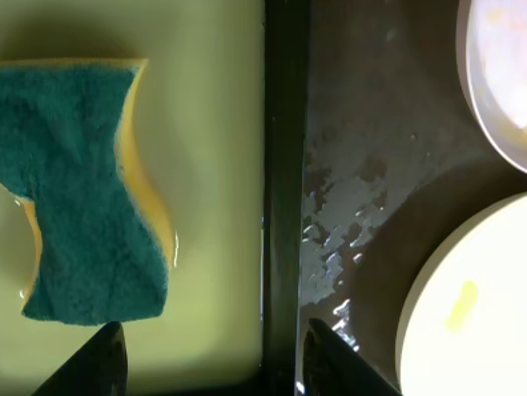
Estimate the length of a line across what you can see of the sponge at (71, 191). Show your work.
Real size ≈ 11.4 cm
Endpoints: (49, 60), (94, 324)
Apparent size = √((94 − 49)² + (324 − 60)²) = 268 px
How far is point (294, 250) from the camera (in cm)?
21.6
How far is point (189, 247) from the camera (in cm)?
22.4
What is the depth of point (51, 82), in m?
0.161
